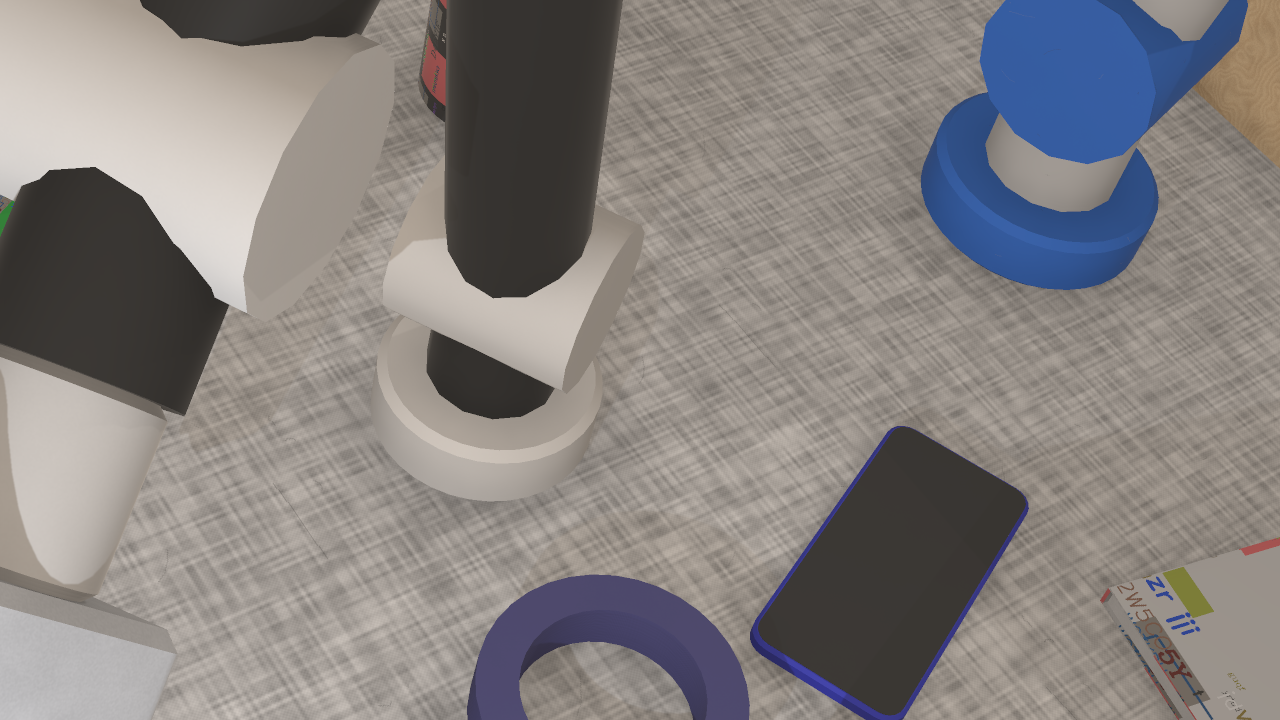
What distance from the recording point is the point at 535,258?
2.543ft

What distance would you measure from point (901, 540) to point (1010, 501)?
6.2 cm

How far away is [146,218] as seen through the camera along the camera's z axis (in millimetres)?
484

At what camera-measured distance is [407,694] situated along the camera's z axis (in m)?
0.811

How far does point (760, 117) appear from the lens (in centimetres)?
108.3

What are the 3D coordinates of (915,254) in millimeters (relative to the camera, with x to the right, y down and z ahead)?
(141, -54, 1038)

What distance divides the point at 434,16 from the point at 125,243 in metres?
0.530

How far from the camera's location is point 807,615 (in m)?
0.866

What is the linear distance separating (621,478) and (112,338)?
0.443 metres

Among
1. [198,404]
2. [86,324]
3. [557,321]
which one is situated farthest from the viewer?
[198,404]

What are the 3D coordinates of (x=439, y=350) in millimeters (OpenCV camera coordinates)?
(-85, -4, 857)

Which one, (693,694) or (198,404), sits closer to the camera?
(693,694)

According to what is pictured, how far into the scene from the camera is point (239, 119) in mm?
475

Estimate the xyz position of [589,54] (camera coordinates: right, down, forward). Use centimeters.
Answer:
(-1.7, -10.1, 66.8)

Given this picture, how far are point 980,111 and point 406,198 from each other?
1.010 feet

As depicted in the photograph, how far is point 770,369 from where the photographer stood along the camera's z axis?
96.6 cm

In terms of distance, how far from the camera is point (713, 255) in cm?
100.8

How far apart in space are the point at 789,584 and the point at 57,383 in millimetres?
452

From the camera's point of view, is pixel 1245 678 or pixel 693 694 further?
pixel 1245 678

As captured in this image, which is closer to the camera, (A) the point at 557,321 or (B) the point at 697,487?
(A) the point at 557,321

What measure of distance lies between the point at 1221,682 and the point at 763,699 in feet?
0.676

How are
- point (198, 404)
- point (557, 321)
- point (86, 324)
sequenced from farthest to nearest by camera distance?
point (198, 404) → point (557, 321) → point (86, 324)

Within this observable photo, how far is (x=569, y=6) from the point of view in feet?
2.092
